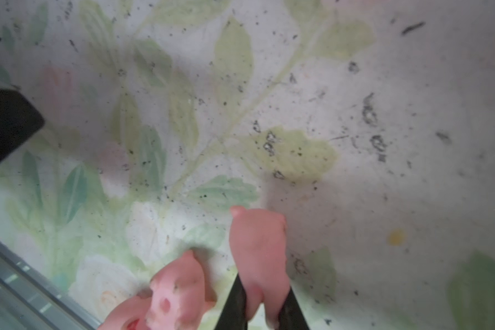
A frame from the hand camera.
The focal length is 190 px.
Lining up the fingers on the tiny pink plastic pig @ x=178, y=308 means moving them 4.5 centimetres to the left and 2.1 centimetres down.
